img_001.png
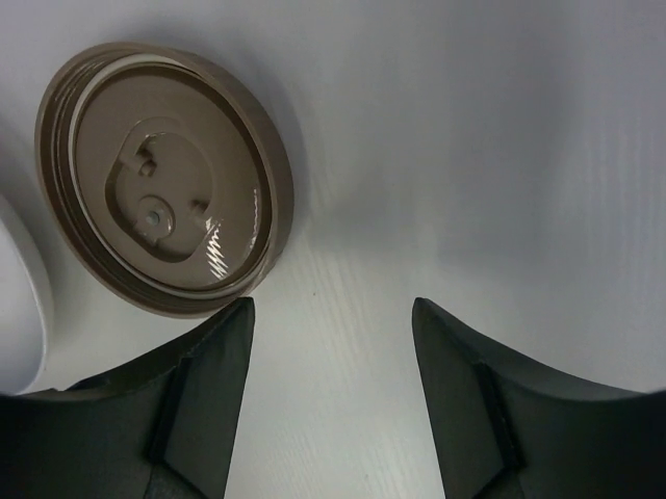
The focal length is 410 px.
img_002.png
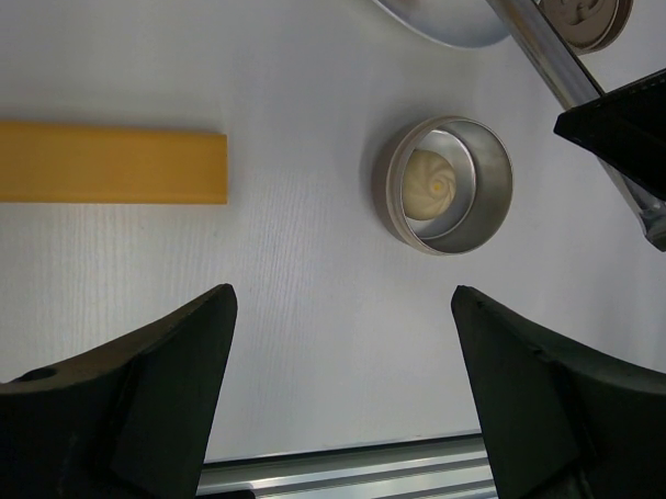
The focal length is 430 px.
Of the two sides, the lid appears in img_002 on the right.
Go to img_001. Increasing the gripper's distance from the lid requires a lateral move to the right.
